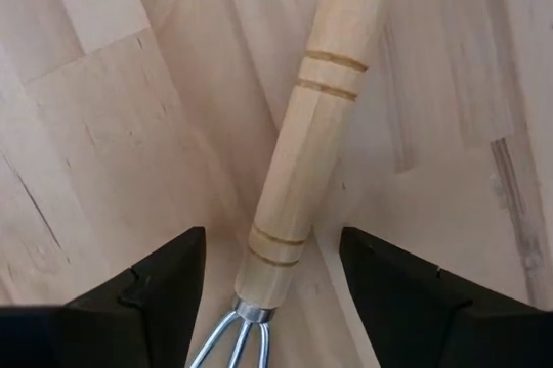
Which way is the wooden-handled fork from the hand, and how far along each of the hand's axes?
0.004 m right, 0.022 m up and 0.010 m back from the fingertips.
